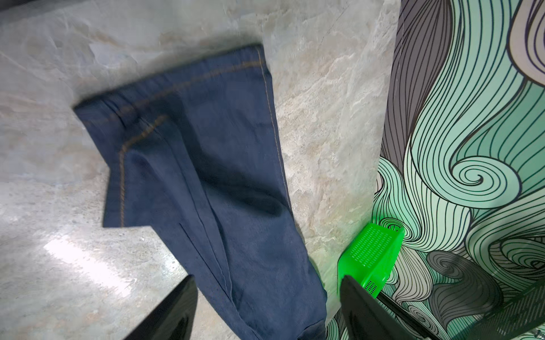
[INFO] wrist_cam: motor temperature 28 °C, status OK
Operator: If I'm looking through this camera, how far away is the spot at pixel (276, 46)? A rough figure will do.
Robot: around 206 millimetres
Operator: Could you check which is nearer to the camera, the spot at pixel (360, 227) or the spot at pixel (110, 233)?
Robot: the spot at pixel (110, 233)
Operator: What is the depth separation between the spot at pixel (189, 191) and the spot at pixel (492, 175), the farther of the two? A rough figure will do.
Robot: around 201 millimetres
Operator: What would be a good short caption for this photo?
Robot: Dark blue fabric on a marbled surface
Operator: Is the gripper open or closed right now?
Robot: The gripper is open, with its two dark fingers apart.
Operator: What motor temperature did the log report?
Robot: 28 °C
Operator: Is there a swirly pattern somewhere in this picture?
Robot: Yes, there is a swirly pattern on the right side.
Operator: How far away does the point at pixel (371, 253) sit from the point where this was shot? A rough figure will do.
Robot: around 580 millimetres
